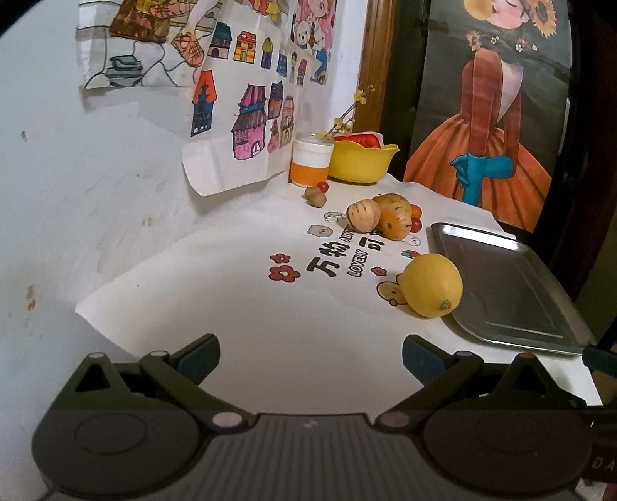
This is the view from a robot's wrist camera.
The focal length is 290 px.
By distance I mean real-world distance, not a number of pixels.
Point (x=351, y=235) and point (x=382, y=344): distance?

204 millimeters.

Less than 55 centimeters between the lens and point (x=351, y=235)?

Yes.

